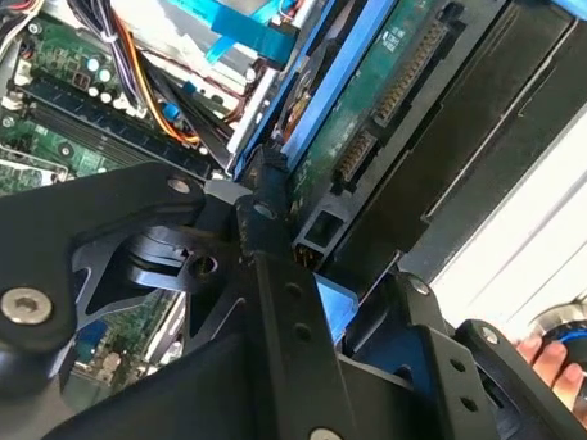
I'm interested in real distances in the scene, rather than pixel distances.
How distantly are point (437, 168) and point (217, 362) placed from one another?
6.6cm

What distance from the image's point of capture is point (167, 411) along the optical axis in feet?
0.220

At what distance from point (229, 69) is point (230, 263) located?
265 millimetres

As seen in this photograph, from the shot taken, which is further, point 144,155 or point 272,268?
point 144,155

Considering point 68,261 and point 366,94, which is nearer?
point 68,261

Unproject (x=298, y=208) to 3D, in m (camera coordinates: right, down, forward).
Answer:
(0.001, -0.003, 0.133)

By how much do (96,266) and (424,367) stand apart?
64mm

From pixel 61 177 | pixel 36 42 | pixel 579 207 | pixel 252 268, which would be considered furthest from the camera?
pixel 579 207

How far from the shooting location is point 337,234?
0.125 metres

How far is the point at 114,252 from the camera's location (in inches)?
4.06

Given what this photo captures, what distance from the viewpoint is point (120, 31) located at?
0.276m

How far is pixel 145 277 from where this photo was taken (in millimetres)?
106

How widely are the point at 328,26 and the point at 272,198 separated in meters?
0.081

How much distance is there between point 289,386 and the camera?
2.81 inches

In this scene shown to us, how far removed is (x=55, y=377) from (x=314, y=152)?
92 mm

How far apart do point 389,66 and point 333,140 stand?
0.025 meters

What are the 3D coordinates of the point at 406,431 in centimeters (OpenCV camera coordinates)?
(1.9, 3.5, 8.5)

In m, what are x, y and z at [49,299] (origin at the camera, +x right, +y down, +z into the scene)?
(-0.034, 0.011, 0.070)

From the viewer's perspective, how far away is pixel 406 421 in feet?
0.285

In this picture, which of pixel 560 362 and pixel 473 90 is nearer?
pixel 473 90

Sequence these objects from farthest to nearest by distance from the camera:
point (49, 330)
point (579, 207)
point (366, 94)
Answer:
1. point (579, 207)
2. point (366, 94)
3. point (49, 330)

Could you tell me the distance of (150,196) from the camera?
10.3 centimetres

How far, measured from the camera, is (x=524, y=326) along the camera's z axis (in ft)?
1.507
